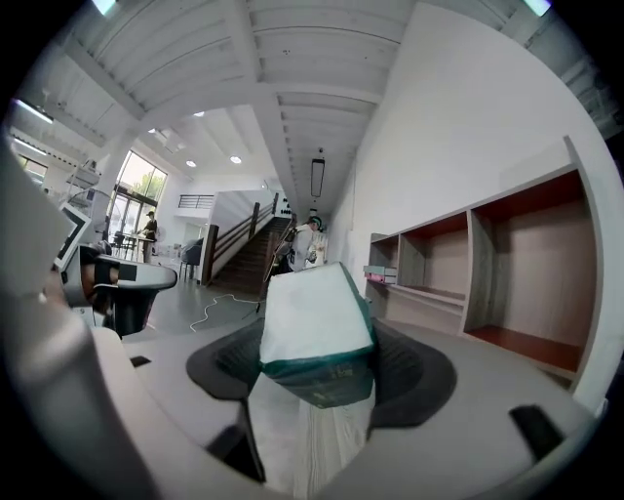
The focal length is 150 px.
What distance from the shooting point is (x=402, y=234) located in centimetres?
53.1

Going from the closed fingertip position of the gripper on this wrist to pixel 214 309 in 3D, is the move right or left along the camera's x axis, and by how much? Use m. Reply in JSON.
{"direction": "left", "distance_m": 1.401}

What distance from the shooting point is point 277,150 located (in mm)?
2085

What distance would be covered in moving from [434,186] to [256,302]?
2.741 meters

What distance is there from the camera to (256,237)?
4.753 metres

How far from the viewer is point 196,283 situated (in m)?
2.621

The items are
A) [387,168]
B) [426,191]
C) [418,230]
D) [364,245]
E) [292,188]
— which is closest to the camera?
[418,230]

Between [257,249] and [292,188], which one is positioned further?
[257,249]

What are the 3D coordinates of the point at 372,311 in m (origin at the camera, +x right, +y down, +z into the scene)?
(0.342, 0.371, 0.804)

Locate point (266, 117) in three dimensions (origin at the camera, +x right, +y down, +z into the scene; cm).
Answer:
(-60.2, -162.3, 142.7)

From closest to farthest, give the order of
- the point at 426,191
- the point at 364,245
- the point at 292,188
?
the point at 426,191 < the point at 364,245 < the point at 292,188

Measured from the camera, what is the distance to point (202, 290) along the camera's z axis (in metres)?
2.323

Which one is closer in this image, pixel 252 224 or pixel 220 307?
pixel 220 307

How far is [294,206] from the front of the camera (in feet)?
14.808

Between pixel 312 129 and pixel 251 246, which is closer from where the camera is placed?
pixel 312 129

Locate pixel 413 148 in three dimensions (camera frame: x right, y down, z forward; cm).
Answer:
(54.0, -54.4, 62.7)

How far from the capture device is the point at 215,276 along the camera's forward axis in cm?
300.5

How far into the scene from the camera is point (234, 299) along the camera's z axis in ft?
7.635

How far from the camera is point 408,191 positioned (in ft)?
2.295

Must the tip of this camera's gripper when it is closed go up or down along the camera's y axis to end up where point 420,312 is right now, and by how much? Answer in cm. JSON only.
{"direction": "down", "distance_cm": 21.2}

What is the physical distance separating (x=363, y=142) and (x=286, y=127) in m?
1.097

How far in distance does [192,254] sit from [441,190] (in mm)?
3761

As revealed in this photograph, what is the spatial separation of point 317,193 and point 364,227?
1.880m

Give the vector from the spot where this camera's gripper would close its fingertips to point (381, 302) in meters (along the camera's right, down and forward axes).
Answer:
(0.403, 0.267, 0.700)

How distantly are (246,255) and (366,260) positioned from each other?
357.5cm

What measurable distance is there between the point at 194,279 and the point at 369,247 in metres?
3.714

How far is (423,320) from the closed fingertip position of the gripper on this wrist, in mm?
616
